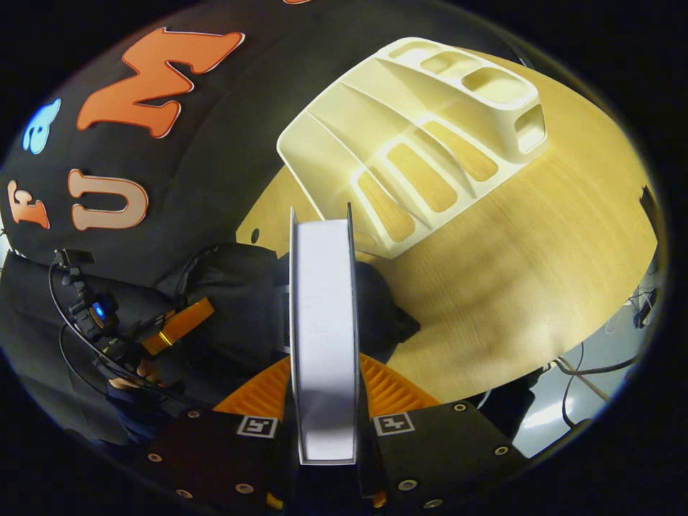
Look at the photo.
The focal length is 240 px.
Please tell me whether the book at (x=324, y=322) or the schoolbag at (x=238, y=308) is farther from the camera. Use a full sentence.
Measured from the camera, the farther of the book at (x=324, y=322) and the schoolbag at (x=238, y=308) is the schoolbag.
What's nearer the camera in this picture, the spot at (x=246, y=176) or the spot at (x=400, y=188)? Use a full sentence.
Looking at the spot at (x=246, y=176) and the spot at (x=400, y=188), the camera sits closer to the spot at (x=400, y=188).
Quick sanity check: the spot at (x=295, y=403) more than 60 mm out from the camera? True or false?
true
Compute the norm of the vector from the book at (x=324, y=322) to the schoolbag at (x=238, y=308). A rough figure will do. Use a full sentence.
The segment joining the book at (x=324, y=322) and the schoolbag at (x=238, y=308) has a length of 217 mm.
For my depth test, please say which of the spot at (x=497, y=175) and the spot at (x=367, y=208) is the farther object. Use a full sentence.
Of the pair the spot at (x=497, y=175) and the spot at (x=367, y=208), the one farther out is the spot at (x=367, y=208).
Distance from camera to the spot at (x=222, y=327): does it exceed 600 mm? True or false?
false
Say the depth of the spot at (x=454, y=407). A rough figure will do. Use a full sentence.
In camera coordinates, the spot at (x=454, y=407) has a depth of 65 mm.
